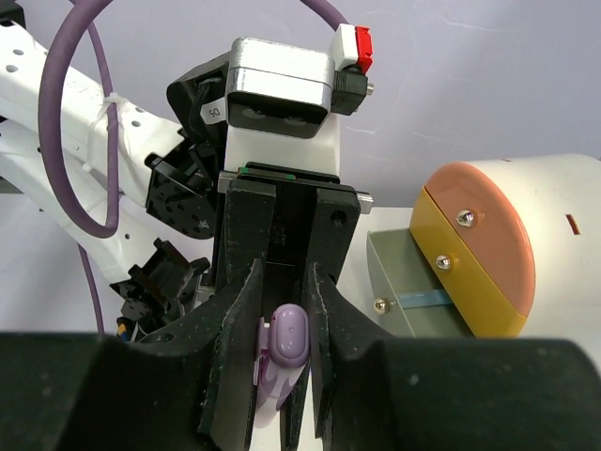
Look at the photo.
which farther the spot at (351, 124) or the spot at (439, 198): The spot at (351, 124)
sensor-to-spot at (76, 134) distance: 11 in
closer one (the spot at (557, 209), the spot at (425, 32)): The spot at (557, 209)
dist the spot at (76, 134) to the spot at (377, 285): 16 in
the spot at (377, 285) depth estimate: 21 in
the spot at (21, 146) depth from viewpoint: 13 in
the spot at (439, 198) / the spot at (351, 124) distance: 11 in
